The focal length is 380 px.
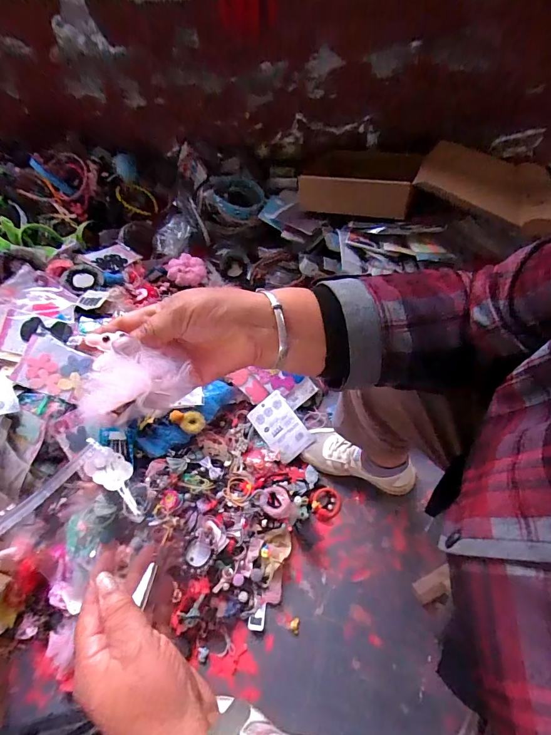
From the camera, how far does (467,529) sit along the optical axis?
9.88 inches

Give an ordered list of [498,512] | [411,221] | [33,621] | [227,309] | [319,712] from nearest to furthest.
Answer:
[498,512]
[227,309]
[319,712]
[33,621]
[411,221]

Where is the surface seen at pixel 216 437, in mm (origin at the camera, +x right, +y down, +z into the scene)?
(-129, 154, 832)

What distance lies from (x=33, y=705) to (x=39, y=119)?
157.1 centimetres

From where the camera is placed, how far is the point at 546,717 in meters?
0.19

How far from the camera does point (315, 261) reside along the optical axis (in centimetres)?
98.9

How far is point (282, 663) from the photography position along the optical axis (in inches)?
25.28

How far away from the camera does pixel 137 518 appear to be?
712 mm

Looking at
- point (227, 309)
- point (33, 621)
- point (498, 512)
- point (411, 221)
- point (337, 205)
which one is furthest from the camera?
point (337, 205)

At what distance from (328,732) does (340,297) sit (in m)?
0.69

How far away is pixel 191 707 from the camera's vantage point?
225 mm

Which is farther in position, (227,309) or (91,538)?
(91,538)

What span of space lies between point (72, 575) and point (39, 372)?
0.38 meters

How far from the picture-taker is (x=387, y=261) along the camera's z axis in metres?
0.89

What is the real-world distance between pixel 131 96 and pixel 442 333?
1.39 m

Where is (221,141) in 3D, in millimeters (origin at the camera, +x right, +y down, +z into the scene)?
(-193, -803, 1356)

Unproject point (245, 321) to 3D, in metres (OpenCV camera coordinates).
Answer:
(-0.023, -0.035, 0.293)

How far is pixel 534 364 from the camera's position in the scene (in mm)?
245

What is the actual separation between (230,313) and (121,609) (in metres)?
0.21

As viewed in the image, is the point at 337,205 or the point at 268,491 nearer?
the point at 268,491

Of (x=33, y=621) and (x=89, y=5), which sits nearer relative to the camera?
(x=33, y=621)

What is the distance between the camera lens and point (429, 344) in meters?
0.31

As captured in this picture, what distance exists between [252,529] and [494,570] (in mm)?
550
